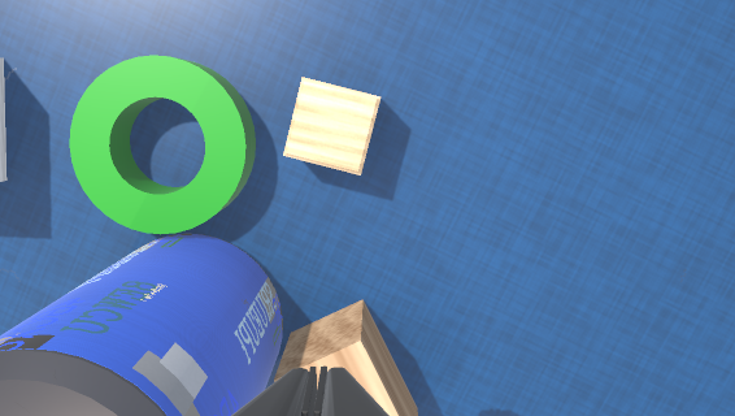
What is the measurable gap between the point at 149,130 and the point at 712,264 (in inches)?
8.01

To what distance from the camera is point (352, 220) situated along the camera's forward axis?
24.3cm

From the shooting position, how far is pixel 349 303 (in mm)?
248

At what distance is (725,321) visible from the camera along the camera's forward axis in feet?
0.811

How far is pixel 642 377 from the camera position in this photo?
25.1 cm

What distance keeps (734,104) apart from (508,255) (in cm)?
9.1

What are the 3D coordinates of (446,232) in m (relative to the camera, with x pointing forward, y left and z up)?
(0.243, -0.028, -0.008)

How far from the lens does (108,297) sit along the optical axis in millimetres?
162

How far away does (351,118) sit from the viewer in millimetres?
212

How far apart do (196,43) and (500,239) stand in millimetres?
127

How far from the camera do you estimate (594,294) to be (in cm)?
24.6

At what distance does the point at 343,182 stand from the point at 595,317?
0.102 metres

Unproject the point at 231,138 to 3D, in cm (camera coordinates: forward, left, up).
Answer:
(21.9, 4.4, 2.3)

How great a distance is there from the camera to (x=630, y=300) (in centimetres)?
24.6

